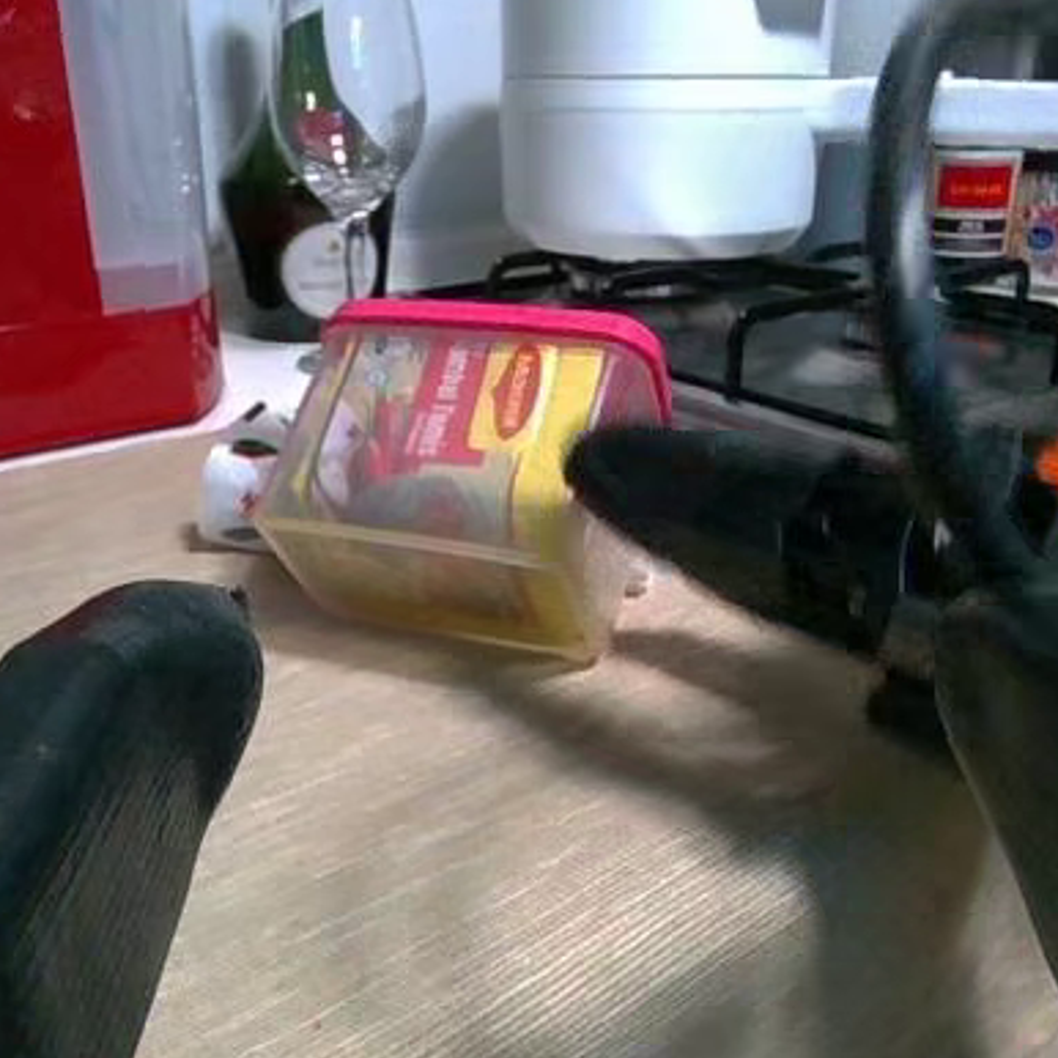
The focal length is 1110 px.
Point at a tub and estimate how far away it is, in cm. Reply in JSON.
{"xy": [456, 478], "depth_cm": 25.5}
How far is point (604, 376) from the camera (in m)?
0.254
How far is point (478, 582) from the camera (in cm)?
25.8
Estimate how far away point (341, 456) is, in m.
0.270
